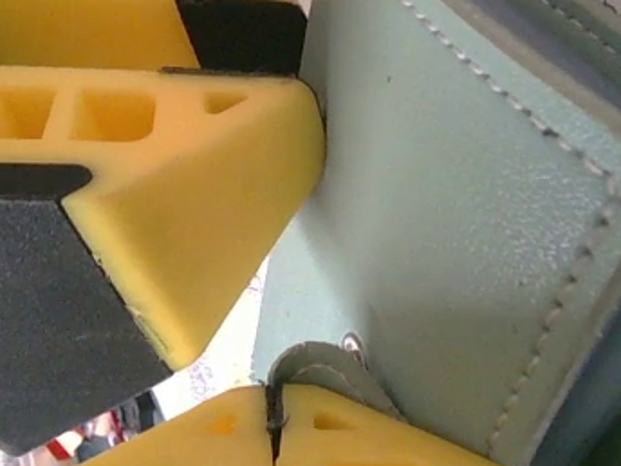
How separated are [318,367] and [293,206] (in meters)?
0.024

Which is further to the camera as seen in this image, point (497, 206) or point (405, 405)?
point (405, 405)

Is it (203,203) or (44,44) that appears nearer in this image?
(203,203)

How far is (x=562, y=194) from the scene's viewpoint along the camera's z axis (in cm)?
5.9

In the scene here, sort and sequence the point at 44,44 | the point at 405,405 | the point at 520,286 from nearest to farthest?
the point at 520,286, the point at 405,405, the point at 44,44

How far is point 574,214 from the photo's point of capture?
58mm

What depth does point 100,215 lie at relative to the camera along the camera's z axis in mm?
78

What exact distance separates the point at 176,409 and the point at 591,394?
319 mm

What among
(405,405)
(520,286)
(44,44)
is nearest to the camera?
(520,286)

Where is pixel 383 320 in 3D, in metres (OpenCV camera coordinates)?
(0.009, 0.011, 0.089)

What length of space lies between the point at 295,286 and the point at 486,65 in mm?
61

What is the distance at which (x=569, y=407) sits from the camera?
7.4 centimetres

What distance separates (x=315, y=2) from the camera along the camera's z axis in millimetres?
98

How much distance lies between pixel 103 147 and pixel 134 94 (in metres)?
0.012

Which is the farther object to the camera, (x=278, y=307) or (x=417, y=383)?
(x=278, y=307)

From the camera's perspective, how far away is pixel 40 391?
10.0 centimetres

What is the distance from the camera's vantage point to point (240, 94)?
0.307 ft

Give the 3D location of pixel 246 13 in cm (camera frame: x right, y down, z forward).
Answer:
(-1.0, -3.6, 11.2)

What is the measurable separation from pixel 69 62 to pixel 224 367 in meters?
0.176

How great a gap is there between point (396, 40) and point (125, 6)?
0.054 m

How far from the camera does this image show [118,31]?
0.112m

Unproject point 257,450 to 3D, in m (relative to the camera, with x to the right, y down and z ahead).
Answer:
(-0.006, 0.022, 0.075)

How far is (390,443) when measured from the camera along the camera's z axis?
0.251 ft
